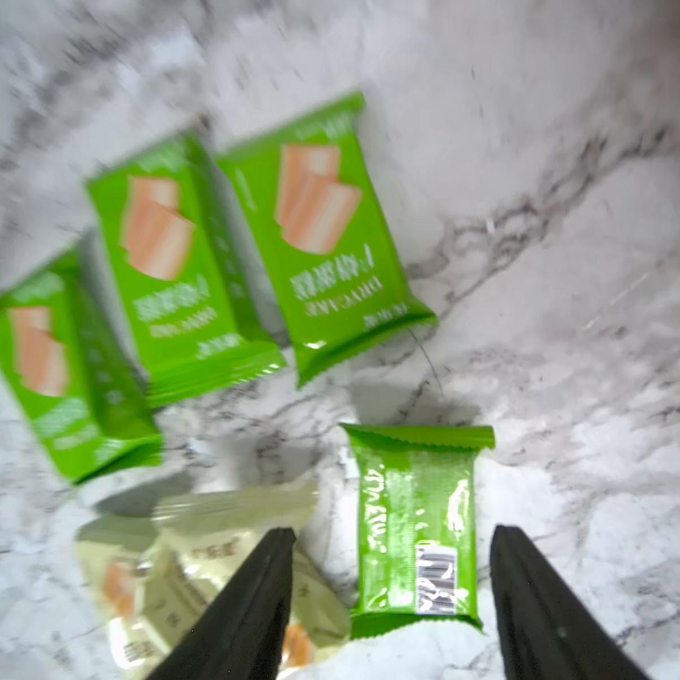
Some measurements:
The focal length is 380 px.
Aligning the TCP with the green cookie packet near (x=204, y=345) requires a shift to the left.
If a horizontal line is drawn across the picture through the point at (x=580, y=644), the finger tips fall above it.
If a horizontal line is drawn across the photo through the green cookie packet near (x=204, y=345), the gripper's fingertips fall below it.
